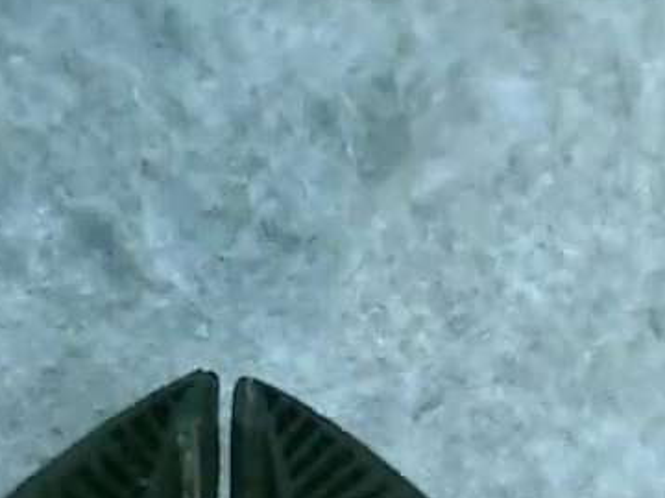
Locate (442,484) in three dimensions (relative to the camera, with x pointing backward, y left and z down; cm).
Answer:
(-13.6, -1.7, 3.8)

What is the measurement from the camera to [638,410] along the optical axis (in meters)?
0.141

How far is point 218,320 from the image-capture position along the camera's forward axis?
4.78 inches

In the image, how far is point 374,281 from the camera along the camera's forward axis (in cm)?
12.5

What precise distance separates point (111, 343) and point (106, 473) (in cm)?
2.6

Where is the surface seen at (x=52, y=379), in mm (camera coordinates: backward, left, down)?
(-118, 40, 19)

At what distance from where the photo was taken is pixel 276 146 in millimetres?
118

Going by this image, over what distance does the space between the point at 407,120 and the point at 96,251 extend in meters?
0.048

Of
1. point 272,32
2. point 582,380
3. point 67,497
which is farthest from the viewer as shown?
point 582,380

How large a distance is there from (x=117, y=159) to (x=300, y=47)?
30mm

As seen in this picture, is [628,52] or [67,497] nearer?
[67,497]

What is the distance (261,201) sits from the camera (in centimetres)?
11.9

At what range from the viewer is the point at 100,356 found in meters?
0.119

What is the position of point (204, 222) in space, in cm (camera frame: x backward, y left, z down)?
(-11.8, 1.8, -0.4)

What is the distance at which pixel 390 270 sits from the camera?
0.126 metres

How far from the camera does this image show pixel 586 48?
0.411 feet

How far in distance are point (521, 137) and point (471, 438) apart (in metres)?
0.048

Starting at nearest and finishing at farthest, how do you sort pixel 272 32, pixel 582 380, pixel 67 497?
pixel 67 497 < pixel 272 32 < pixel 582 380

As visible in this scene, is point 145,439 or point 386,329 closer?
point 145,439

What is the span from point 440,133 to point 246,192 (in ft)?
0.097

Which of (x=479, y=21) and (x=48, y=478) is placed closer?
(x=48, y=478)

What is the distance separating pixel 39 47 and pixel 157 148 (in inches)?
0.80

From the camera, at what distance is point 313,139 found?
119mm
